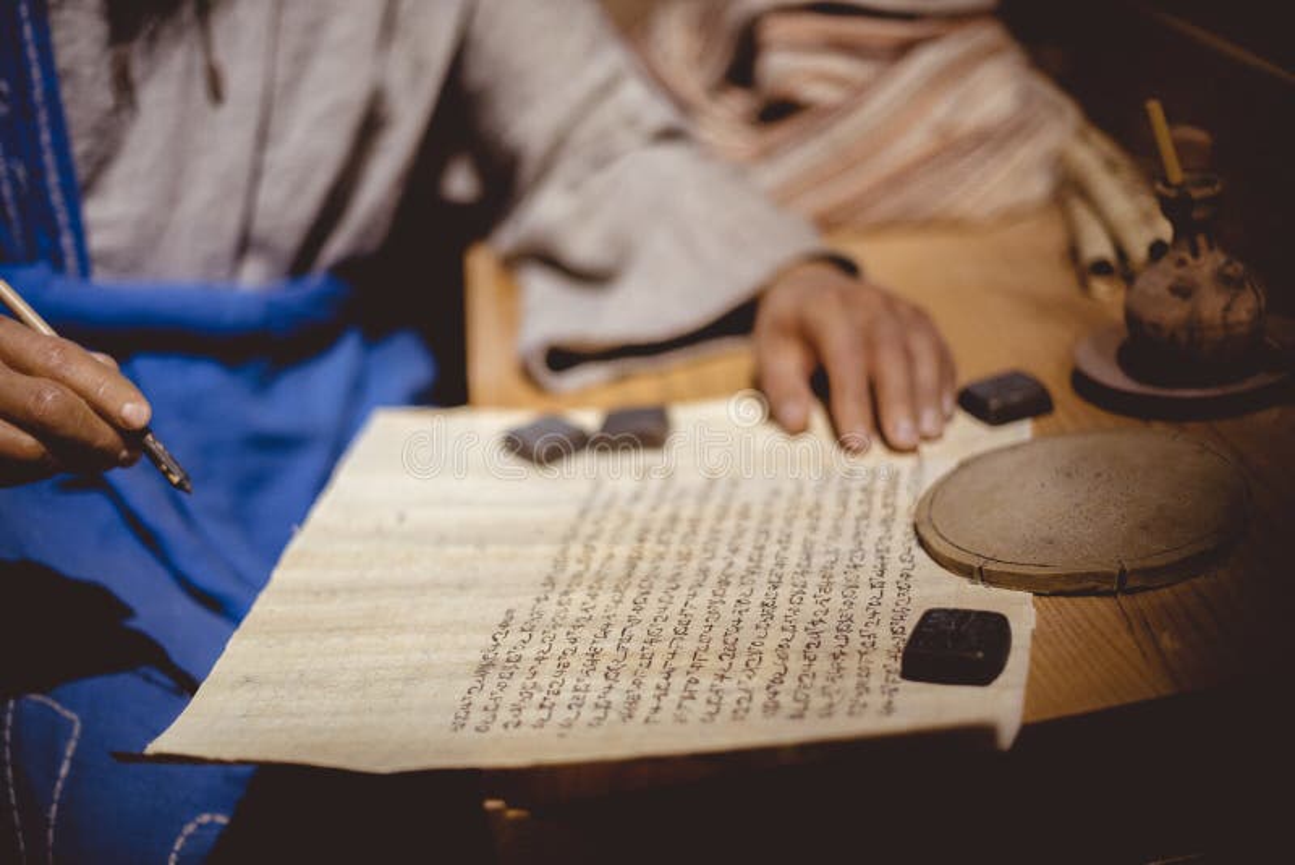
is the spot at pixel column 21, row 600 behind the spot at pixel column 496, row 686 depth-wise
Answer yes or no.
Yes
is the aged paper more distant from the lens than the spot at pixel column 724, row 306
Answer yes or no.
No
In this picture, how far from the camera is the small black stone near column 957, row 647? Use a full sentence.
The small black stone near column 957, row 647 is at a depth of 65.5 cm.
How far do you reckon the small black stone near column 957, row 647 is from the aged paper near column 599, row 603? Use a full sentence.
As the crow flies, the small black stone near column 957, row 647 to the aged paper near column 599, row 603 is 20.1 cm.
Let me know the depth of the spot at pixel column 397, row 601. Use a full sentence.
The spot at pixel column 397, row 601 appears at a camera distance of 77.7 cm.
